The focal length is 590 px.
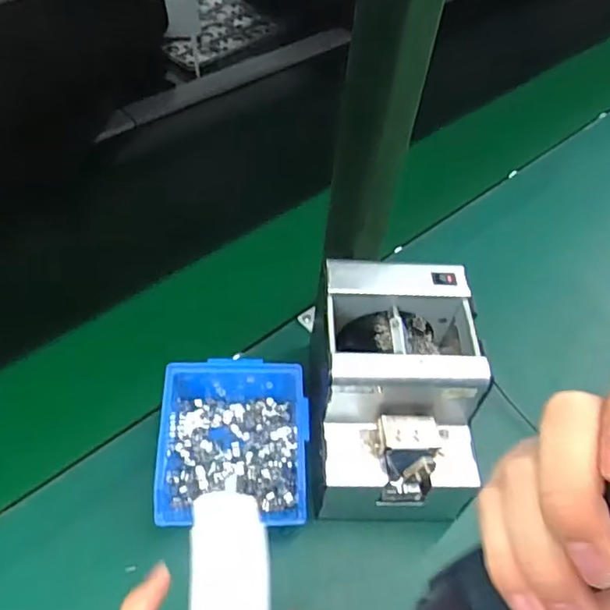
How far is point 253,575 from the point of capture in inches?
12.46

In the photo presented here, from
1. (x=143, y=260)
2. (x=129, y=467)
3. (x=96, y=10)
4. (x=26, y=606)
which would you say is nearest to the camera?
(x=26, y=606)

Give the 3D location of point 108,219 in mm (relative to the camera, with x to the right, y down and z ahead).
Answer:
(-373, -162, 1116)

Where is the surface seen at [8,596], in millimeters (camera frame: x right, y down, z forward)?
(-231, 228, 461)

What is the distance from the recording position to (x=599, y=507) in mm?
179

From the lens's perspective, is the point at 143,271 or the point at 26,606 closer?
the point at 26,606

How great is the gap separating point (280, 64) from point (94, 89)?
1.094ft

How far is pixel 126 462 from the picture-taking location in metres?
0.535

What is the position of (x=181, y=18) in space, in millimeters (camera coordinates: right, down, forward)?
(-223, -516, 1062)

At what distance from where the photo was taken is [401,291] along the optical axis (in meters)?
0.496

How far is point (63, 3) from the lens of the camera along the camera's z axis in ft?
3.136

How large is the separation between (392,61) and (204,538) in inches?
12.87

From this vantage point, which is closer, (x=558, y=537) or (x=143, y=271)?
(x=558, y=537)

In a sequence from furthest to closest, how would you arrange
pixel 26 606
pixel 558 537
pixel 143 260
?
pixel 143 260
pixel 26 606
pixel 558 537

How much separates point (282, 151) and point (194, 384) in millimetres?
588

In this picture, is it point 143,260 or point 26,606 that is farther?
point 143,260

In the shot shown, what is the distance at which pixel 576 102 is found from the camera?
3.560ft

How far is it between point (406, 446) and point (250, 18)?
3.084 ft

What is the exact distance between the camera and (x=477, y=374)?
1.484ft

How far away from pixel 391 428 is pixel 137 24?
0.863 m

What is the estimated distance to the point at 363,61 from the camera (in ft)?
1.394

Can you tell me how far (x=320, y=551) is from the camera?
501 millimetres

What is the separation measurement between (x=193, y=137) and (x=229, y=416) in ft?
2.175
